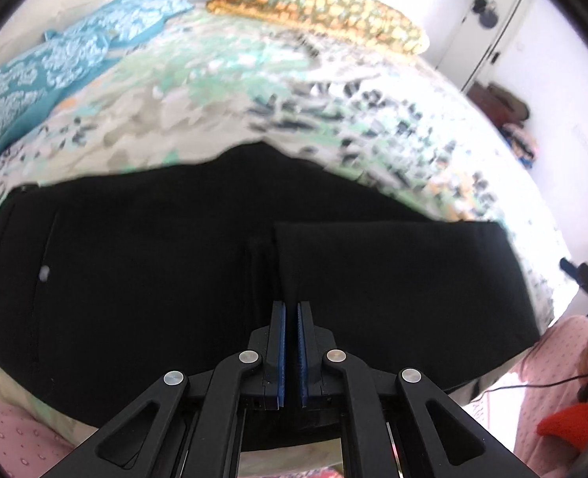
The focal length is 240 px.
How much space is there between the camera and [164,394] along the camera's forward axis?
0.176 feet

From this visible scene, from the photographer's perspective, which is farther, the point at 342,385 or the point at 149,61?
the point at 149,61

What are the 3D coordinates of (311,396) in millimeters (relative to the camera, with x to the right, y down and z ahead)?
(6, 47, 61)

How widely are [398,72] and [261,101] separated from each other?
639mm

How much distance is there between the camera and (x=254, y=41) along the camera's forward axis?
1.665ft

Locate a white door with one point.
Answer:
[484, 32]

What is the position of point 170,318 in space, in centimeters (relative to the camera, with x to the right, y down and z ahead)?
(-8.0, 5.1, 13.7)

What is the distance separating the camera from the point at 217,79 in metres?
0.35

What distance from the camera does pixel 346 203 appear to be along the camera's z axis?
223 millimetres

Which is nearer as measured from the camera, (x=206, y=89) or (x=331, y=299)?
(x=331, y=299)

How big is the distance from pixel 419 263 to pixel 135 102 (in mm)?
431

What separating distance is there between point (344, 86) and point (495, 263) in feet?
1.46

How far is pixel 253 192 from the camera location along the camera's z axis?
0.20m

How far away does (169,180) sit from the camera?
18.6cm

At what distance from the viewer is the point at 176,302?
143mm

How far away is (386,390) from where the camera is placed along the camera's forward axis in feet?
0.20

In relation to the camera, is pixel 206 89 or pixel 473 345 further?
pixel 206 89

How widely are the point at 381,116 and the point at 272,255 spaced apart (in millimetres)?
396
